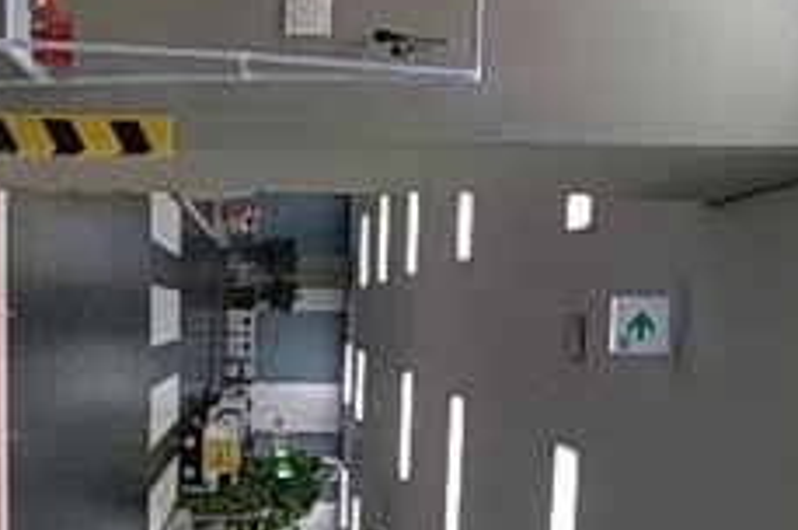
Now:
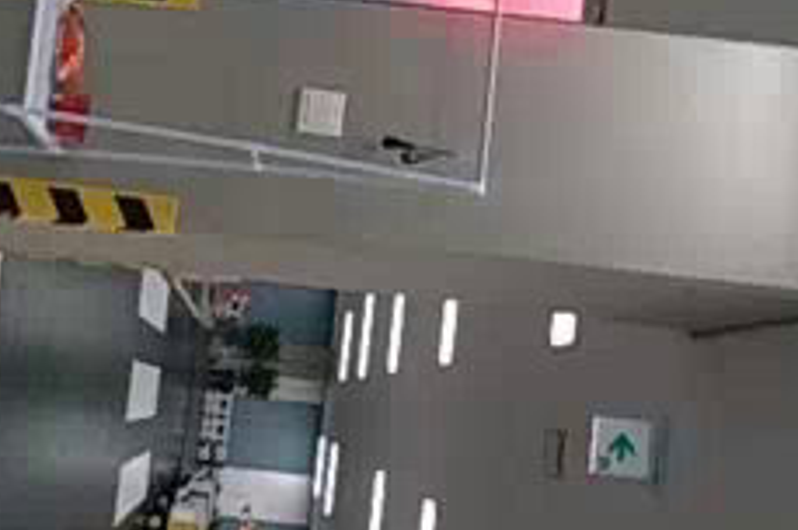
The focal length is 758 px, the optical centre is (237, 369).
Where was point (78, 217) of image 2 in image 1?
[75, 147]
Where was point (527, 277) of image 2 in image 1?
[535, 161]
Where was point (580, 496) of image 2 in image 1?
[602, 378]
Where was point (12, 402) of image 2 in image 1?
[35, 338]
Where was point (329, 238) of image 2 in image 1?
[327, 142]
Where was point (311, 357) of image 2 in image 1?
[331, 266]
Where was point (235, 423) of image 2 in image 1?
[260, 339]
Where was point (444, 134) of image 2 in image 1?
[435, 21]
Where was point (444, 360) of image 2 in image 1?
[462, 256]
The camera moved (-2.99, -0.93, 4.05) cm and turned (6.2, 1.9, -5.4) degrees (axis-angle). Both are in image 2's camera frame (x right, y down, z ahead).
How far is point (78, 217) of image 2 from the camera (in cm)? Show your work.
Match in image 1: (75, 147)
Lens distortion: small
Corrected for the turn = (75, 147) rotated by (-6.2, -1.9, 5.4) degrees = (71, 217)
Parallax in x = 71 - 78 = -7 px, too small to triangulate
Depth by eye ≈ 209.7 cm
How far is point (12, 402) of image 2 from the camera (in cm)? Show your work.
Match in image 1: (35, 338)
Lens distortion: small
Corrected for the turn = (35, 338) rotated by (-6.2, -1.9, 5.4) degrees = (8, 400)
Parallax in x = 8 - 12 = -4 px, too small to triangulate
Depth by eye ≈ 344.1 cm
